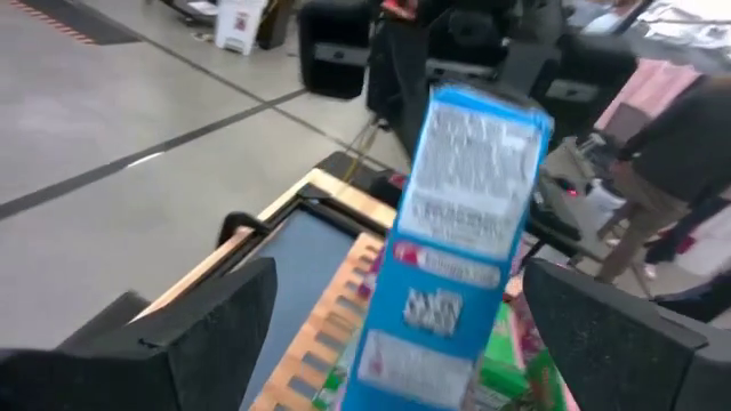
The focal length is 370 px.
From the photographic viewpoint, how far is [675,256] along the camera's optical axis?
3730 mm

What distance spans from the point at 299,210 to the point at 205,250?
110.6cm

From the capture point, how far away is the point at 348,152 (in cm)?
296.9

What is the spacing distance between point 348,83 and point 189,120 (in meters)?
2.595

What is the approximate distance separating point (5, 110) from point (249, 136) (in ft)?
4.112

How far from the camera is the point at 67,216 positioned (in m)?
1.529

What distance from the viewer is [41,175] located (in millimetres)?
1640

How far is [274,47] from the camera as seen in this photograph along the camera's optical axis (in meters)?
4.350

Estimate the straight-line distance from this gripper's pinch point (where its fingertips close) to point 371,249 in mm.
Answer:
393

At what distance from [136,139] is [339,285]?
7.156 ft

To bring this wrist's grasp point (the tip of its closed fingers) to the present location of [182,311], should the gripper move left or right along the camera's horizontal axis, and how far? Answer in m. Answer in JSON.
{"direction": "left", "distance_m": 0.046}

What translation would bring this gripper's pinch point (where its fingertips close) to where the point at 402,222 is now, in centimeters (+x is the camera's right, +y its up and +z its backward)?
(0.0, 1.5, -0.3)

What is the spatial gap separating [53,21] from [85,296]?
265.5 cm

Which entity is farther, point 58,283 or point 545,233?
point 58,283

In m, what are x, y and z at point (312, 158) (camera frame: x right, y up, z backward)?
(-0.416, 0.376, -2.727)

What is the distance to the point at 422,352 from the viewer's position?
4.35 inches

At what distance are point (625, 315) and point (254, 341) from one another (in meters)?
0.081

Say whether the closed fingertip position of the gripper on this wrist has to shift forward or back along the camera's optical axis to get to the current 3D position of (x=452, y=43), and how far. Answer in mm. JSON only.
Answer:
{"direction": "forward", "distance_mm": 96}

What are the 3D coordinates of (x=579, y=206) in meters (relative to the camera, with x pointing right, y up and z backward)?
(0.746, 0.011, -1.300)

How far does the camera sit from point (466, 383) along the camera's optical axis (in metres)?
0.110

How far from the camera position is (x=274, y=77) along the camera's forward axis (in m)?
3.671

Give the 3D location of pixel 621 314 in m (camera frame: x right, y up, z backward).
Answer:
(0.049, -0.020, -0.070)

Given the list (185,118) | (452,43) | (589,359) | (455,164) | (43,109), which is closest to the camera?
(589,359)

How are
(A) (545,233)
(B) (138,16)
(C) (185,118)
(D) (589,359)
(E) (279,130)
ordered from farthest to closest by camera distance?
1. (B) (138,16)
2. (E) (279,130)
3. (C) (185,118)
4. (A) (545,233)
5. (D) (589,359)

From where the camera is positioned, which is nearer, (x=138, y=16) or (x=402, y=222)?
(x=402, y=222)

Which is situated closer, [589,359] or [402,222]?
[589,359]

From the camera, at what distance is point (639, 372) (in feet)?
0.220
